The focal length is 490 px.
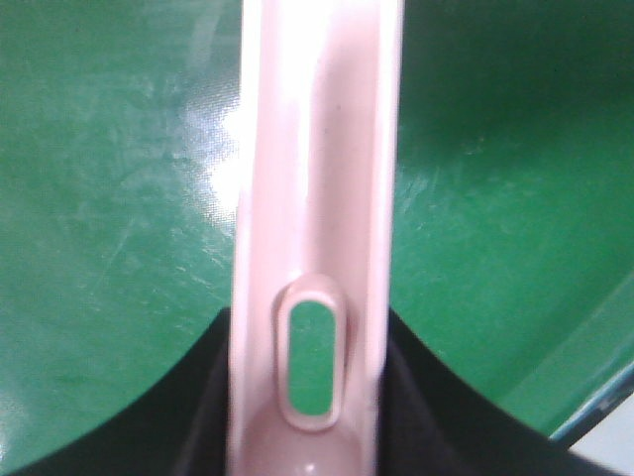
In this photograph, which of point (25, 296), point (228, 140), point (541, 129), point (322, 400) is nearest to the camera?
point (541, 129)

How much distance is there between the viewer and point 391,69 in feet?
0.34

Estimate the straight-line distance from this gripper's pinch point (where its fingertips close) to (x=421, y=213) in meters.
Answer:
0.10

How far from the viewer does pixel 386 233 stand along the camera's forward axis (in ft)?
0.34

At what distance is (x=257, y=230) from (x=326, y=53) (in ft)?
0.15

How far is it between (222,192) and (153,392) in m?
0.14

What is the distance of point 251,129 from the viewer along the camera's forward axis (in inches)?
4.09

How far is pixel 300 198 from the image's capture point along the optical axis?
12.1 cm

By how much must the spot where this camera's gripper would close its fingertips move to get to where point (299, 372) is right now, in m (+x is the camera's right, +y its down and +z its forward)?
(-0.002, 0.041, 0.109)

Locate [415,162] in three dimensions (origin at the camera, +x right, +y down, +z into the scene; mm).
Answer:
(44, -22, 192)

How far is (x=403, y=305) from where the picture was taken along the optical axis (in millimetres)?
220

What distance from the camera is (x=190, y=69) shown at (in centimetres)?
19.2

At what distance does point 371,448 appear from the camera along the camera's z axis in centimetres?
9.1

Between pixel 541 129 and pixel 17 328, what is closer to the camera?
pixel 541 129

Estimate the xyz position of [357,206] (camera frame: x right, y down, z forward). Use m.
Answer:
(0.012, -0.003, 0.111)

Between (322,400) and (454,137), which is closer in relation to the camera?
(454,137)

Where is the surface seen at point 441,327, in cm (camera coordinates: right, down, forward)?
(6.2, 4.9, 22.1)

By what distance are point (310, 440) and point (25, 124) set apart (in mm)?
187

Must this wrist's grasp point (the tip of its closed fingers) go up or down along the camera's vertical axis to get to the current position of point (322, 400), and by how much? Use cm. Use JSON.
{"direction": "down", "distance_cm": 5.5}

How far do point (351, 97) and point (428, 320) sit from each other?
137 mm

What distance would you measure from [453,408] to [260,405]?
0.095 ft

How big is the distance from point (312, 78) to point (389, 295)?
0.13 metres

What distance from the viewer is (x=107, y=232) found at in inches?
9.09

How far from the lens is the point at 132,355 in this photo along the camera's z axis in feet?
0.85

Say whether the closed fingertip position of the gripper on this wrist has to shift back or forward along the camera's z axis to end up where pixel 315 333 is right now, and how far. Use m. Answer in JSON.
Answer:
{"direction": "forward", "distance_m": 0.101}

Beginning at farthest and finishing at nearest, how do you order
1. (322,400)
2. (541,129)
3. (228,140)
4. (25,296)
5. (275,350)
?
(25,296)
(322,400)
(228,140)
(541,129)
(275,350)

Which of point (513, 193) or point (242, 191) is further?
point (513, 193)
